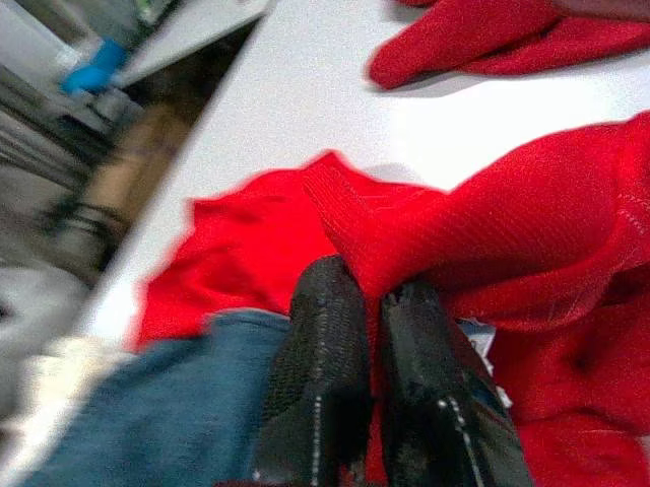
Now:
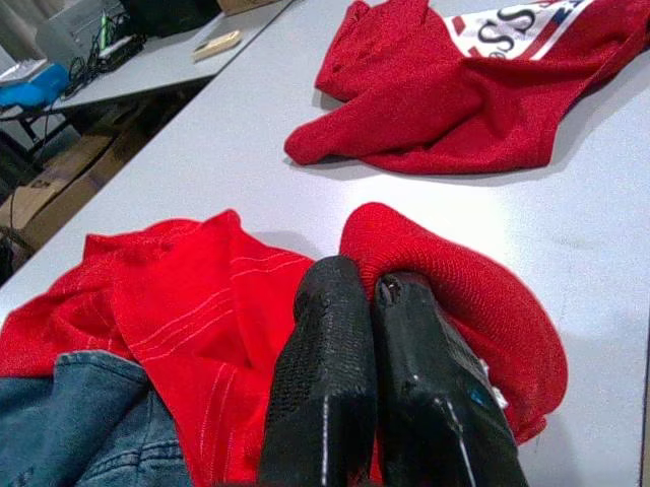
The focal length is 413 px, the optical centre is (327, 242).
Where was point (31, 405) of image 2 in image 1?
[189, 362]
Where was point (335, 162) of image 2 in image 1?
[429, 79]
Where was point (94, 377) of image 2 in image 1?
[254, 334]
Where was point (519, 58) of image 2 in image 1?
out of view
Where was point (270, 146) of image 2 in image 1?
[351, 76]
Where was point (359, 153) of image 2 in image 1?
[454, 63]
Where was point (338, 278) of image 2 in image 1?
on the gripper
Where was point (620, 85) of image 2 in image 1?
out of view
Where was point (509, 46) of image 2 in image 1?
out of view
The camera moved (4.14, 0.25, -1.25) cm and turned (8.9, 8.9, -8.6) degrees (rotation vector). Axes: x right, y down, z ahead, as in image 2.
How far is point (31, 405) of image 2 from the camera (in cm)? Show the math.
In image 1: (189, 362)
Lens distortion: small
Without the rotation = (189, 362) rotated by (-8.9, -8.9, 8.6) degrees = (78, 417)
Disparity in x = 78 - 31 = 47 px
Pixels from centre = 78 - 327 = -249 px
Depth = (focal length * move right - pixels from centre * move ahead) / disparity = (413 * 4.14 - (-249) * (-1.25)) / 47 = (1709.82 - 311.25) / 47 = 1398.57 / 47 = 29.8 cm
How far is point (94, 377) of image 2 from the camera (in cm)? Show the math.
In image 1: (254, 334)
Lens distortion: small
Without the rotation = (254, 334) rotated by (-8.9, -8.9, 8.6) degrees = (161, 392)
Disparity in x = 161 - 94 = 67 px
Pixels from centre = 161 - 327 = -166 px
Depth = (focal length * move right - pixels from centre * move ahead) / disparity = (413 * 4.14 - (-166) * (-1.25)) / 67 = (1709.82 - 207.5) / 67 = 1502.32 / 67 = 22.4 cm
